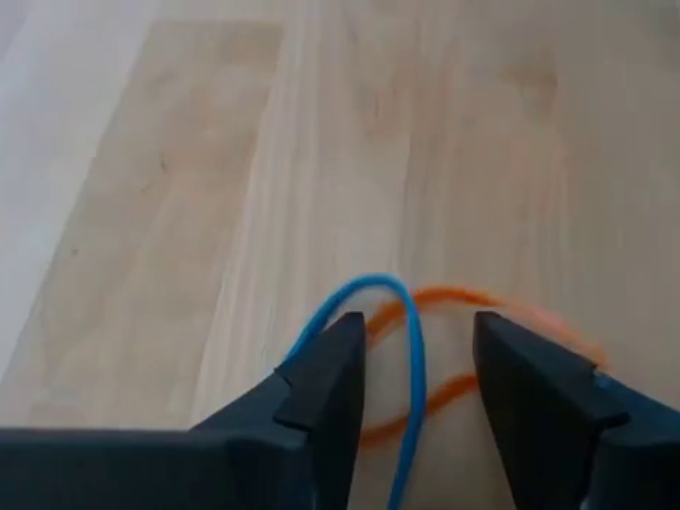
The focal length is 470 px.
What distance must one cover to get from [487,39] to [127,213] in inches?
5.07

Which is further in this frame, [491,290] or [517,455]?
[491,290]

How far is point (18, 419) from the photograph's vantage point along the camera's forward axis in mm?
113

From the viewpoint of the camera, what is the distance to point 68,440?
36 mm

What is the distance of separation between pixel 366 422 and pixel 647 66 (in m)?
0.146

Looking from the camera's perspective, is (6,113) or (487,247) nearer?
(487,247)

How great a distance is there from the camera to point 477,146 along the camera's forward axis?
13.8cm

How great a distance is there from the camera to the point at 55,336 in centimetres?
12.2

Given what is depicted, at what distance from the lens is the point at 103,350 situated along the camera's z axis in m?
0.119

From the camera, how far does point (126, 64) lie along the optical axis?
16.3 cm

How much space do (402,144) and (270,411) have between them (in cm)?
9.9

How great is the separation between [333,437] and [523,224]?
84 mm

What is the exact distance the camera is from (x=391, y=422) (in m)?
0.106

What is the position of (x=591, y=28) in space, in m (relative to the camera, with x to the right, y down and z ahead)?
(0.088, -0.080, 0.157)

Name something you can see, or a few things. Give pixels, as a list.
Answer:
- blue rubber band (395, 342)
- orange band (454, 296)

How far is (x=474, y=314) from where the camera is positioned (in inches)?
4.36

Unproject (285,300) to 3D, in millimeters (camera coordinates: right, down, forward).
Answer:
(-14, 12, 121)

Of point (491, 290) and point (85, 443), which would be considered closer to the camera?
point (85, 443)
